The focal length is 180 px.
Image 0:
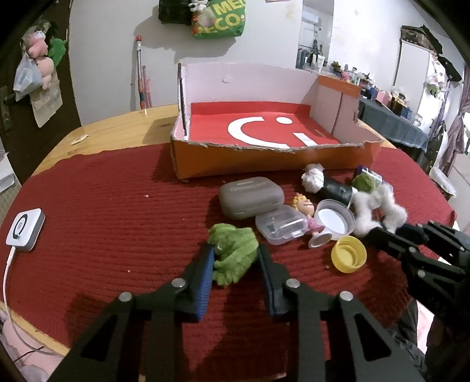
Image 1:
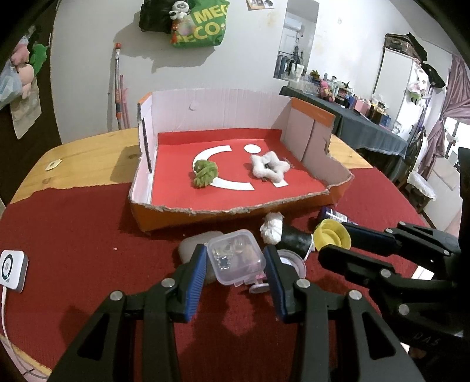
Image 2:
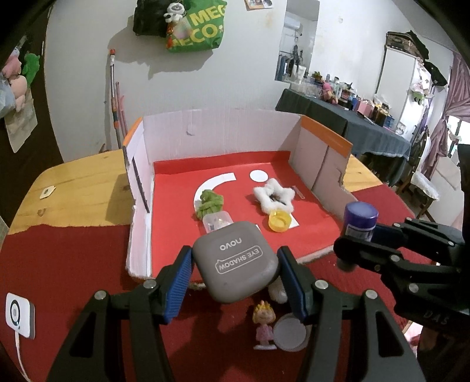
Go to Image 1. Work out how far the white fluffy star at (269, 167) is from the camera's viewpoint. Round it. 28 cm
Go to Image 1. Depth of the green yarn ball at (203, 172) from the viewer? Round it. 23 cm
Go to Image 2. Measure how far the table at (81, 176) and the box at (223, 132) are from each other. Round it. 33 cm
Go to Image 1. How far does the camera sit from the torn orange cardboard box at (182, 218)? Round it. 16 cm
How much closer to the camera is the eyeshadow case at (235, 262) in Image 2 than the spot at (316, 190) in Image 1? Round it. 14 cm
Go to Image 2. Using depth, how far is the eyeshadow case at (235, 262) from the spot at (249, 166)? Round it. 25 cm
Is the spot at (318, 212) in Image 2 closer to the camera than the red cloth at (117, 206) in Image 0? No
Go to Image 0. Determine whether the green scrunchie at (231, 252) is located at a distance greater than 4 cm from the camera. Yes
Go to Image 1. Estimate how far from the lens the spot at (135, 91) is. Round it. 92 cm
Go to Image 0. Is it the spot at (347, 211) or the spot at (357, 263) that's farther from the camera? The spot at (347, 211)
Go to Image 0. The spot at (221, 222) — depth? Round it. 15 cm
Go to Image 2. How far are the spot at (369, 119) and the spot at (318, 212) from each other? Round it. 120 cm
